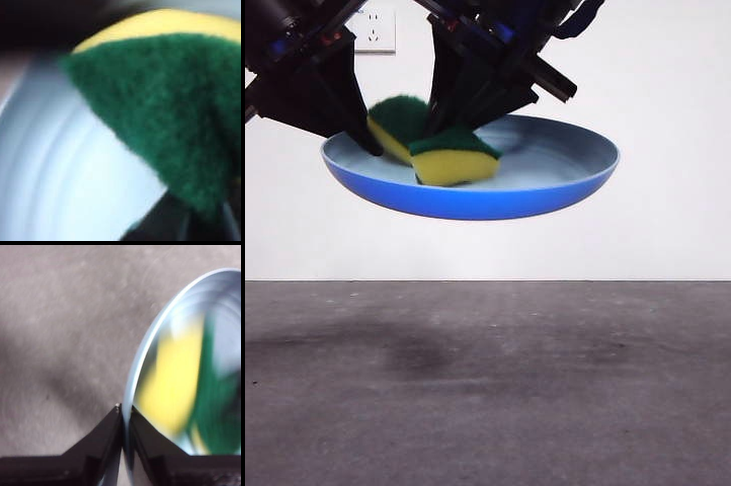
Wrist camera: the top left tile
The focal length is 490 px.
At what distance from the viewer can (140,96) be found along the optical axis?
0.415 ft

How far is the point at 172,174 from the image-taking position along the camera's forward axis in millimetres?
118

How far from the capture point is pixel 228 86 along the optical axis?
5.17 inches

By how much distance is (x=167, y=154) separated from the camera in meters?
0.119

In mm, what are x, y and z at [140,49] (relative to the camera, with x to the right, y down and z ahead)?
(5, -19, 132)

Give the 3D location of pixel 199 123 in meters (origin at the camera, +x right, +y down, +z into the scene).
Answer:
(0.019, 0.001, 0.121)

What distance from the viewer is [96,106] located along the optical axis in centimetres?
14.1

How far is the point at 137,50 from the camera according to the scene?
133 mm

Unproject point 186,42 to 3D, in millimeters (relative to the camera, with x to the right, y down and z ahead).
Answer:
(18, -21, 132)

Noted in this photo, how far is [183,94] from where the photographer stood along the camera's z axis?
0.405ft

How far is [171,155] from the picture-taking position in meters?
0.118

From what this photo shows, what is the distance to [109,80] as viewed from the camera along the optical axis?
0.447ft
